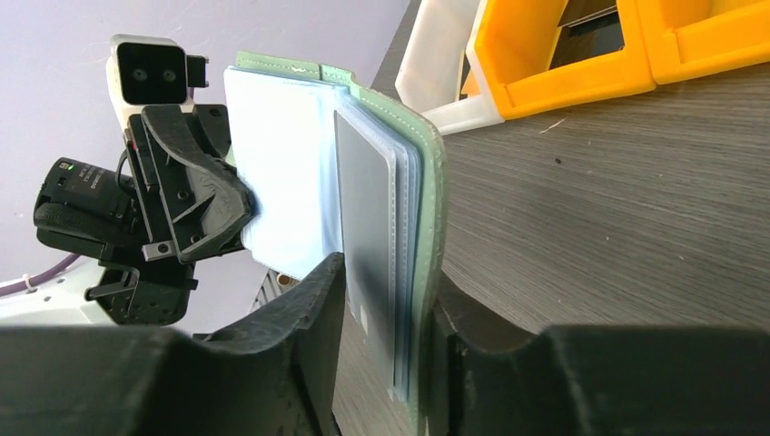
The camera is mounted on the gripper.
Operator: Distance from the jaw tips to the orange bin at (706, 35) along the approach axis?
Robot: 4.8 in.
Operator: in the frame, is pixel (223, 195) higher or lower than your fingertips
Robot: Higher.
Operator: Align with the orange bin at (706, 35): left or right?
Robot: Right.
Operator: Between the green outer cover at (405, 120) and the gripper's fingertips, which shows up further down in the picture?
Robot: The gripper's fingertips.
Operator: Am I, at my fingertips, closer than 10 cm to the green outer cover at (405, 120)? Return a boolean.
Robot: True
